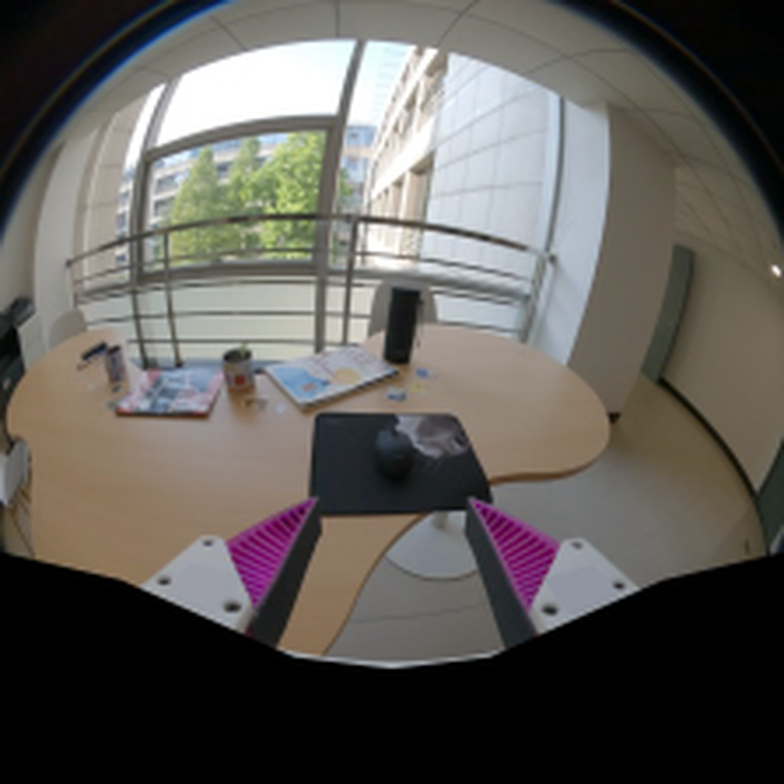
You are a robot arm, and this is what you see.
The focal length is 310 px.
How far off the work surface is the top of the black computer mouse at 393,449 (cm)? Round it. 4
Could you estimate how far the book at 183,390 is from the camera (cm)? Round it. 60
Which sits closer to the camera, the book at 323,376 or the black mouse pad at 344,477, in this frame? black mouse pad
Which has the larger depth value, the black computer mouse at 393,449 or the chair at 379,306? chair
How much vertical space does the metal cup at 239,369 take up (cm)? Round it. 8
